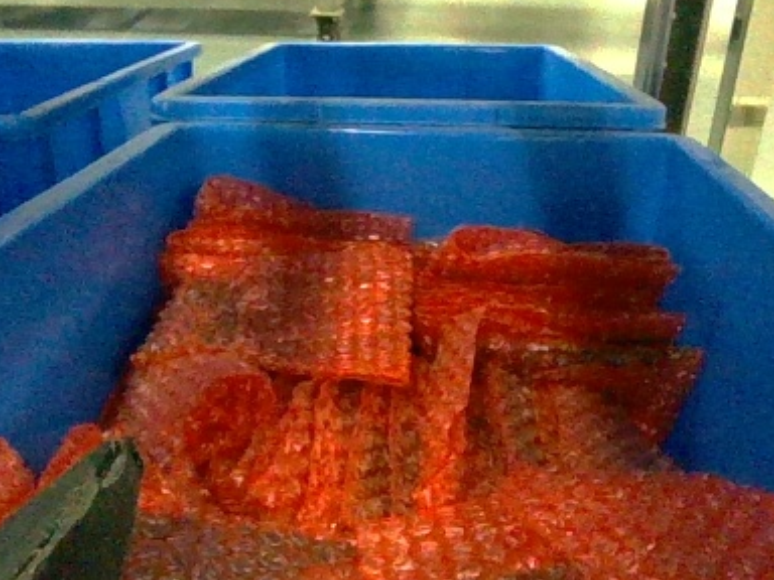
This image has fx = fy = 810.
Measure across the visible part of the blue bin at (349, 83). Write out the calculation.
True span ≈ 35.3 cm
Opposite edges: (195, 80), (634, 89)
Span in the image = √((634 - 195)² + (89 - 80)²) = 439 px
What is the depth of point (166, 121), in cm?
54.5
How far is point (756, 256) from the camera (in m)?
0.373
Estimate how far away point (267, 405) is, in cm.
34.6
